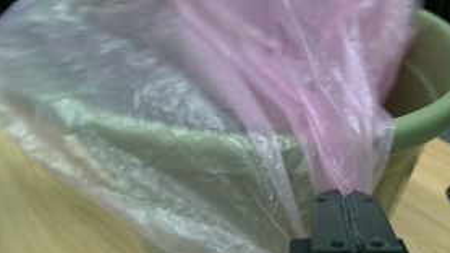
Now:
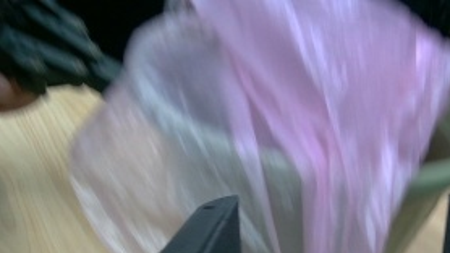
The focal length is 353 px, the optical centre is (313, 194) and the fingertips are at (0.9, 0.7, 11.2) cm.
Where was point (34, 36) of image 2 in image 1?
out of view
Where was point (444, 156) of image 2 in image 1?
[422, 106]
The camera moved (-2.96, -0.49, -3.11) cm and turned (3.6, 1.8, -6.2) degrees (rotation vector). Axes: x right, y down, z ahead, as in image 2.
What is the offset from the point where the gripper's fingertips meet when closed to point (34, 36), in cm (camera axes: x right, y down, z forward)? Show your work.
Same point in image 1: out of view, so can't triangulate
Depth ≈ 24.3 cm
Right of the camera ≈ -19.4 cm
Down from the camera ≈ -11.0 cm
From the fingertips = (right, down, depth) - fingertips = (-19.4, -11.0, 24.3) - (0.9, 0.7, 11.2) = (-20.3, -11.7, 13.1) cm
Between the fingers? no
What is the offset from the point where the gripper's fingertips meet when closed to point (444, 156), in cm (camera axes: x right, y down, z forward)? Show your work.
Same point in image 1: (422, 106)
Lens distortion: small
With the camera's turn undone = (422, 106) rotated by (-3.6, -1.8, 6.2) degrees = (416, 141)
Disparity in x = 416 - 444 = -28 px
Pixels from centre = 416 - 313 = 103 px
Depth = (focal length · move right - pixels from centre · move ahead) / disparity = (353 · (-2.96) - 103 · (-3.11)) / (-28) = (-1044.88 - (-320.33)) / (-28) = -724.55 / (-28) = 25.9 cm
Right of the camera = (x - centre x) · depth / focal length = (444 - 313) · 25.9 / 353 = 9.6 cm
Down from the camera = (y - centre y) · depth / focal length = (156 - 194) · 25.9 / 353 = -2.8 cm
From the fingertips = (right, down, depth) - fingertips = (9.6, -2.8, 25.9) - (0.9, 0.7, 11.2) = (8.7, -3.5, 14.7) cm
Between the fingers? no
